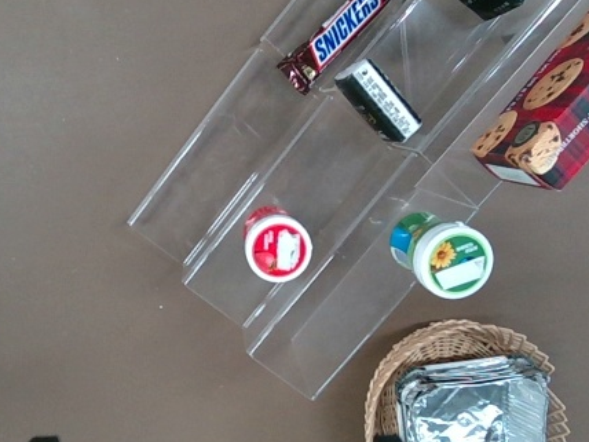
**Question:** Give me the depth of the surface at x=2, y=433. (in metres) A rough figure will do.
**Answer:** 0.61 metres

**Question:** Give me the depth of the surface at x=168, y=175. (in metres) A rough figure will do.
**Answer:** 0.58 metres

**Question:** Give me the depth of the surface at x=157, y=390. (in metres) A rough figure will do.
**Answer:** 0.62 metres

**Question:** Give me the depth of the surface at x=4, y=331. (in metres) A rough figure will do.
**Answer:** 0.59 metres

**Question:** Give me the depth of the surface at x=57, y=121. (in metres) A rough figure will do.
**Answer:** 0.56 metres

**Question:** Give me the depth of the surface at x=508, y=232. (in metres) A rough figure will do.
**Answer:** 0.64 metres

